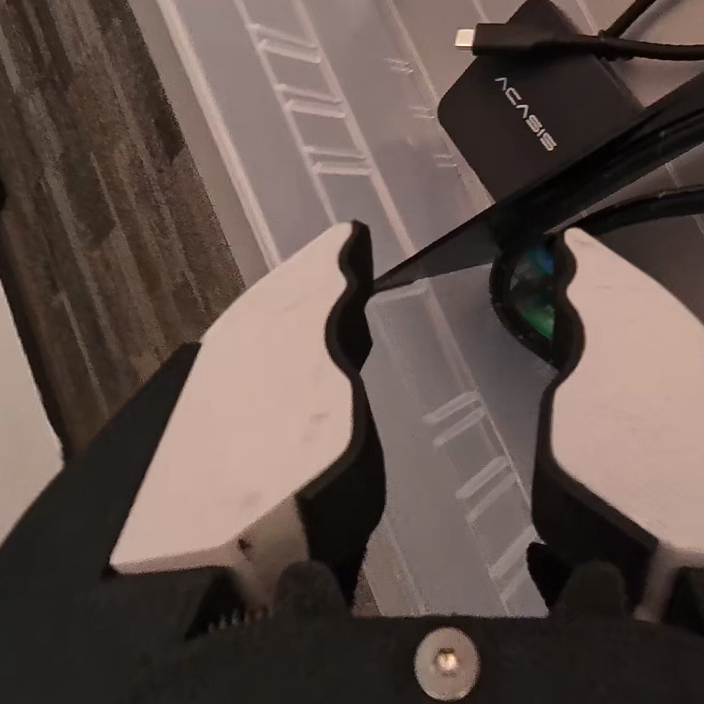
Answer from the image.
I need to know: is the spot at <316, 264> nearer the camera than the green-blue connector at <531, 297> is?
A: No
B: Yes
B
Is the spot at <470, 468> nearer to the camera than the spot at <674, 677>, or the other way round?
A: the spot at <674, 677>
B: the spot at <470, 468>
A
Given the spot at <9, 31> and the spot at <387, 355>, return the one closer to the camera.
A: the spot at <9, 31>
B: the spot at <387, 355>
B
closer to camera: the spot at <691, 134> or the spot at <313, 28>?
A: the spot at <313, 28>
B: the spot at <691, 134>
B
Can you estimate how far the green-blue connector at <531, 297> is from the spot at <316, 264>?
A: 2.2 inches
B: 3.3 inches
B
